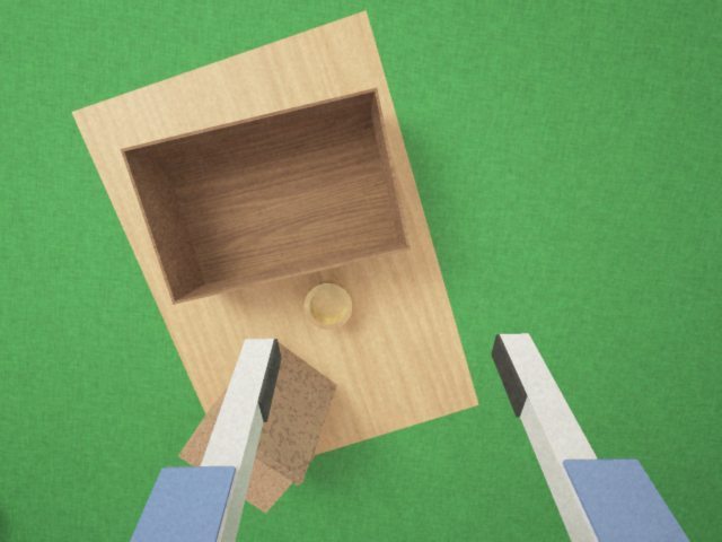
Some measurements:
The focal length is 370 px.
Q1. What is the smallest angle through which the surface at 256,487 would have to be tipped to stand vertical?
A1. 90°.

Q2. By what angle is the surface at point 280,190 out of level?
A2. 0°.

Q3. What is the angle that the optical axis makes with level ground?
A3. 79°.

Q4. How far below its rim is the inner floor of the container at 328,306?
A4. 0.014 m.

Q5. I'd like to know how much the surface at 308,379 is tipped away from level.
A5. 70°.

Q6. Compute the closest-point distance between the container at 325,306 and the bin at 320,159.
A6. 0.017 m.

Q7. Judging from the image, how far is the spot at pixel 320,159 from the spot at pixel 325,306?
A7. 0.120 m.

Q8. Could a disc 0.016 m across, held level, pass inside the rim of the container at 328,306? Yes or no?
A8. Yes.

